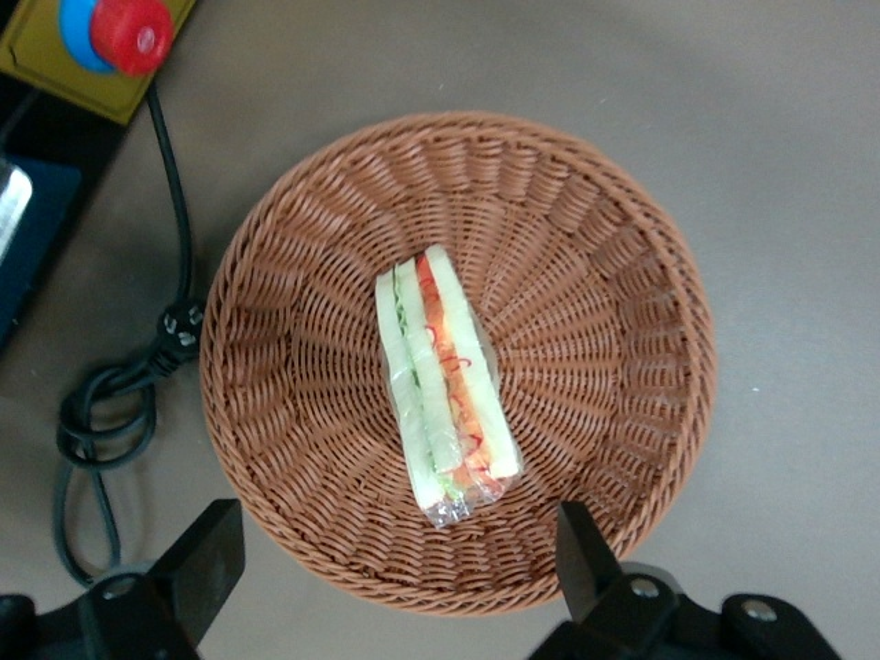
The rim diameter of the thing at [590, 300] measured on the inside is 27 cm.
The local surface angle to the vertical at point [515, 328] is 85°.
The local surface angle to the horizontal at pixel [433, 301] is 47°.
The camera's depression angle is 84°.
